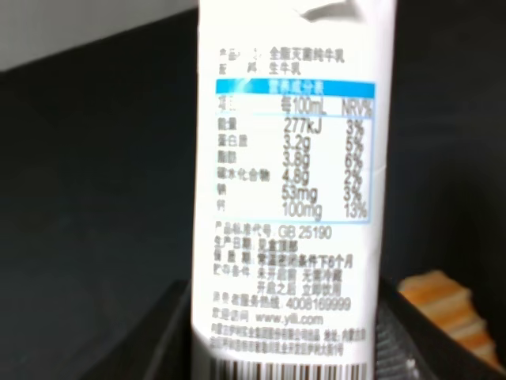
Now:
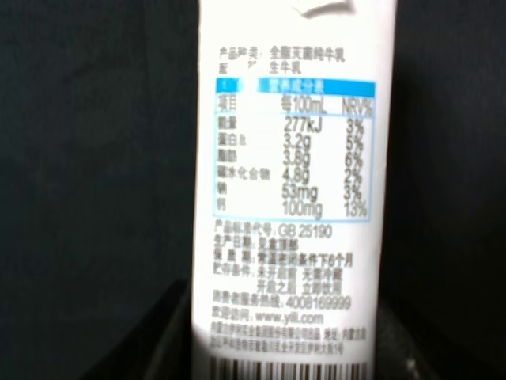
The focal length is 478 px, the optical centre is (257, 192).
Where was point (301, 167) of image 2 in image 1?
moved
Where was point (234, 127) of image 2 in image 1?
moved
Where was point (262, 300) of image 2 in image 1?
moved
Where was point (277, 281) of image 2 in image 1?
moved
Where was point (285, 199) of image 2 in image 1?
moved
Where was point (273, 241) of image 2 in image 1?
moved
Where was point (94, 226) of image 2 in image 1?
out of view
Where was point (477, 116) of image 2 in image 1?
hidden
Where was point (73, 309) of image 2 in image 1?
out of view
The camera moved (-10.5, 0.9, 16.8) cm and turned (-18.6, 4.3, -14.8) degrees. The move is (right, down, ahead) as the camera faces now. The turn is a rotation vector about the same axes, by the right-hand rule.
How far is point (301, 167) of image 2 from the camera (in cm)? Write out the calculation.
Same point in image 1: it moved, so can't triangulate
Depth ≈ 8.5 cm
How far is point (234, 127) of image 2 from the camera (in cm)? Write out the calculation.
Same point in image 1: it moved, so can't triangulate
Depth ≈ 8.6 cm
